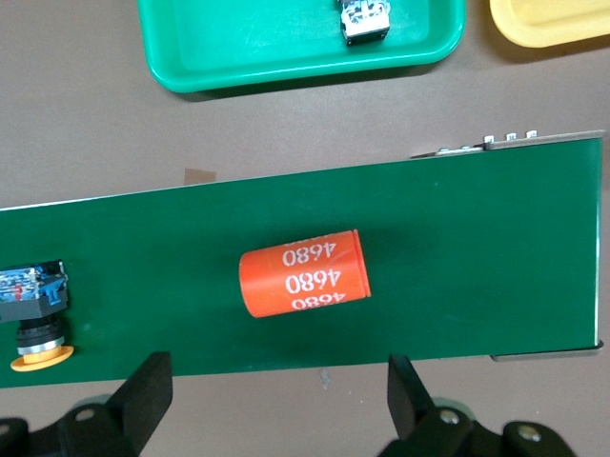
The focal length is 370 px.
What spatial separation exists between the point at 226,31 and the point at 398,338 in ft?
0.94

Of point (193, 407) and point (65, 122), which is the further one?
point (193, 407)

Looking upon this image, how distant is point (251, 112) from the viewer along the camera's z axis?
0.32 meters

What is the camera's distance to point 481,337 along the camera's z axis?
270 mm

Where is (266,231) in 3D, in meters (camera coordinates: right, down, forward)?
(-0.030, 0.001, 0.269)

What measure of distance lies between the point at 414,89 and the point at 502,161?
4.05 inches

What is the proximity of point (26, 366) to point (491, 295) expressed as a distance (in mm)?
349

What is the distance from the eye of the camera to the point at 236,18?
310mm

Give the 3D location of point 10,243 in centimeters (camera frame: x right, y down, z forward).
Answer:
(-23.3, 1.0, 28.7)

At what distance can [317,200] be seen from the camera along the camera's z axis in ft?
0.86

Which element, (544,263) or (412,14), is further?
(412,14)

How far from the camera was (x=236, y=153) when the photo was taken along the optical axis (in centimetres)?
33.0

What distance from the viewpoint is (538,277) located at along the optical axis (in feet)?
0.86

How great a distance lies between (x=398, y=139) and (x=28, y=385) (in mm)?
376

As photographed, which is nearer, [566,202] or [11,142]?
[566,202]

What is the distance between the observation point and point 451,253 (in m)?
0.26

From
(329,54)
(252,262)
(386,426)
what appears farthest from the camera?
(386,426)

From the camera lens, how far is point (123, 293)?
286mm

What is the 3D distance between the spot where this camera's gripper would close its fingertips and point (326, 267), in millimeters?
77

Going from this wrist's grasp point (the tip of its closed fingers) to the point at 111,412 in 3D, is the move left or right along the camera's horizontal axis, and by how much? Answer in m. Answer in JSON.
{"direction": "left", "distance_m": 0.049}

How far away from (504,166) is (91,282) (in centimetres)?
31.8

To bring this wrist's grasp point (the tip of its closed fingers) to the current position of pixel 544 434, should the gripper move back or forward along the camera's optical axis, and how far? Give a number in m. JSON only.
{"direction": "back", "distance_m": 0.070}

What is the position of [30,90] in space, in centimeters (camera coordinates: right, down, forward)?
(-25.5, -12.8, 33.6)

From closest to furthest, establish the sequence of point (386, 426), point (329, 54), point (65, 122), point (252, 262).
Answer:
point (252, 262) < point (329, 54) < point (65, 122) < point (386, 426)

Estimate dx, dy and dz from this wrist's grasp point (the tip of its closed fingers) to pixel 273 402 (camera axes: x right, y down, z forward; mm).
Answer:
(-24, 114, 206)

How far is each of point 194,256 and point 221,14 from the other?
206mm

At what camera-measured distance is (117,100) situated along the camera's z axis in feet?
1.08
